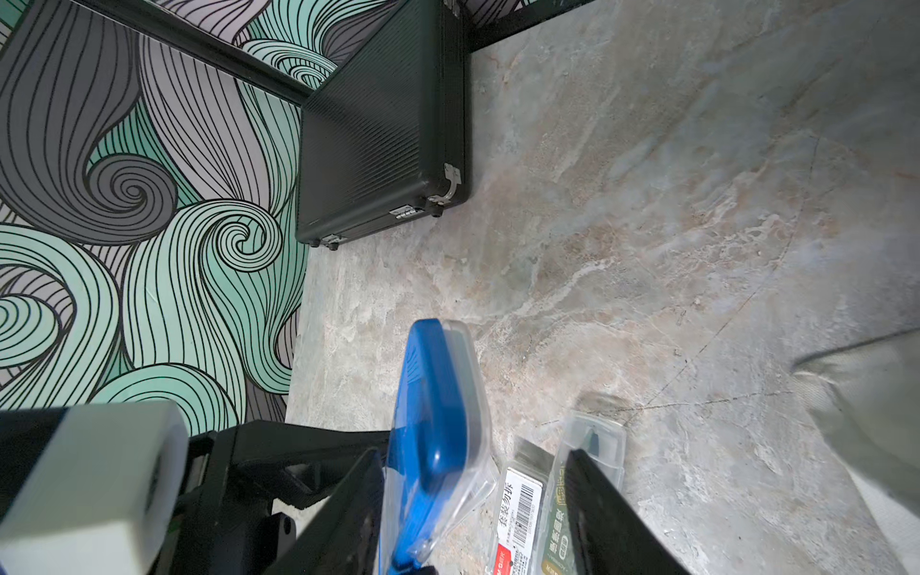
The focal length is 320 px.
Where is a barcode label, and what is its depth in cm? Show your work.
Pixel: (522, 494)
Endpoints: (498, 520), (535, 527)
Span in the image = √((535 − 498)² + (527 − 520)²) = 38 px
Actual span ≈ 3.0 cm
Depth = focal length × actual span ÷ span in the image = 320 × 3.0 ÷ 38 = 25.3 cm
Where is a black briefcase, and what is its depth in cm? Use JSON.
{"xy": [385, 118], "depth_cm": 34.0}
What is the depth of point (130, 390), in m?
0.486
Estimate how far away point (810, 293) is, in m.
0.170
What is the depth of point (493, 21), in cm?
34.2
